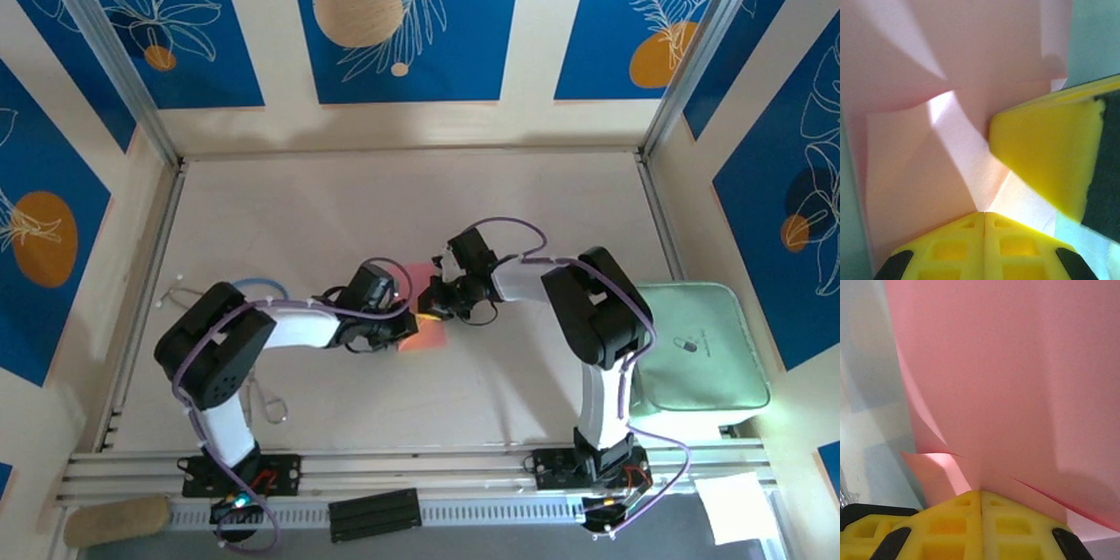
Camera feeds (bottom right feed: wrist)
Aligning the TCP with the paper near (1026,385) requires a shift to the right.
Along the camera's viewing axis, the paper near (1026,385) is 62 millimetres out.
